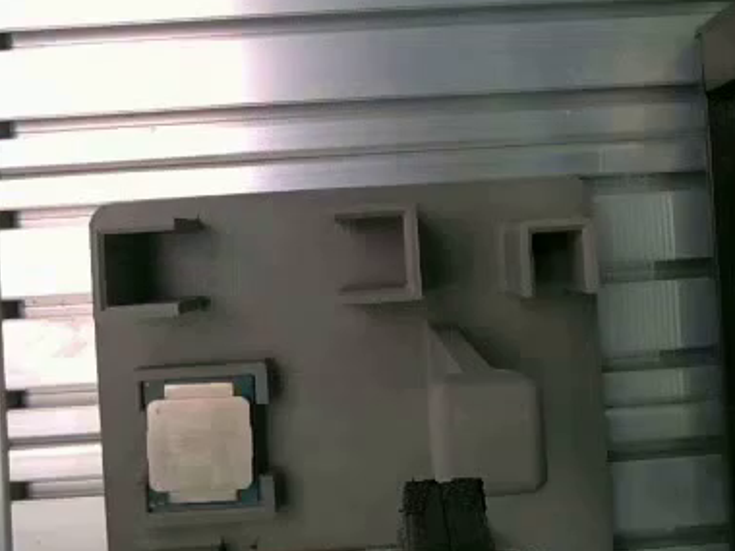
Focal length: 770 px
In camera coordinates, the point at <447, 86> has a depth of 34.8 centimeters.
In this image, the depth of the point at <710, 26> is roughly 31.4 centimeters.
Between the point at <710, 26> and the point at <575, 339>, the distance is 14.6 centimeters.
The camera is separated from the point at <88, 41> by 35.5 centimeters.
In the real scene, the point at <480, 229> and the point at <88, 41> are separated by 20.2 centimeters, point to point.
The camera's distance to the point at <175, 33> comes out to 35.3 centimeters.
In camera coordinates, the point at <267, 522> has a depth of 33.5 centimeters.
